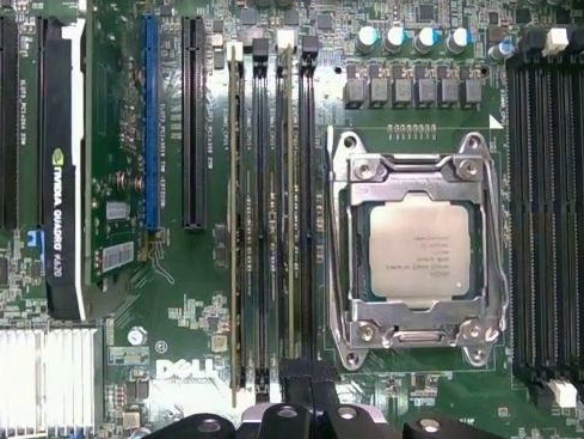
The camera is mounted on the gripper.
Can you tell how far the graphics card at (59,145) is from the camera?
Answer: The camera sees the graphics card at (59,145) at a depth of 13.3 cm.
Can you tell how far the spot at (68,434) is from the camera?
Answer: The camera sees the spot at (68,434) at a depth of 20.0 cm.
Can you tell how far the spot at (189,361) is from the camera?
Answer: The camera sees the spot at (189,361) at a depth of 20.5 cm.
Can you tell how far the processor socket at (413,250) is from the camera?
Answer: The camera sees the processor socket at (413,250) at a depth of 20.3 cm.
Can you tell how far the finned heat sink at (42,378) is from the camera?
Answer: The camera sees the finned heat sink at (42,378) at a depth of 19.1 cm.
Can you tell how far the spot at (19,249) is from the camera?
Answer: The camera sees the spot at (19,249) at a depth of 20.0 cm.
